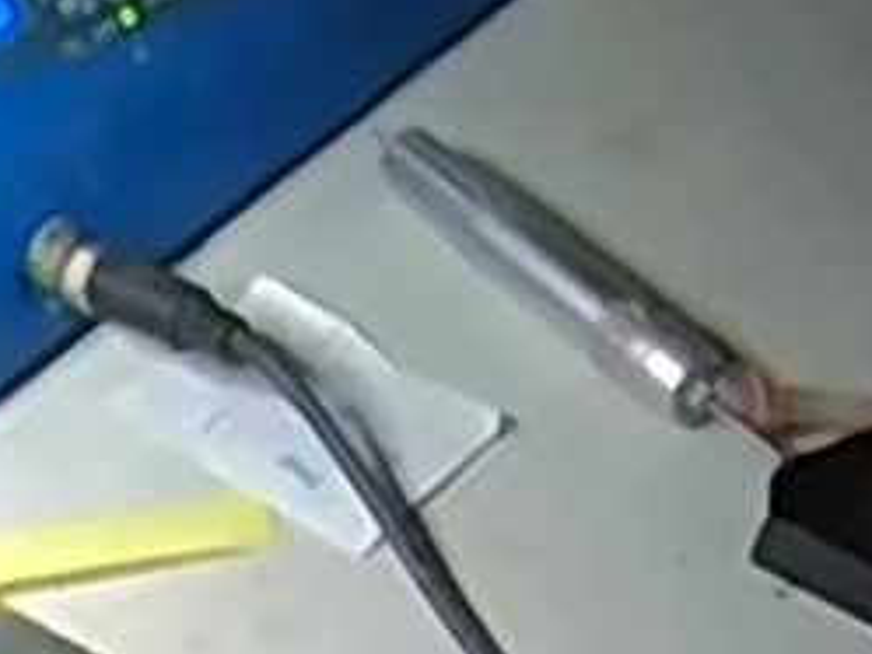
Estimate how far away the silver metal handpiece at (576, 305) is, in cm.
52.9
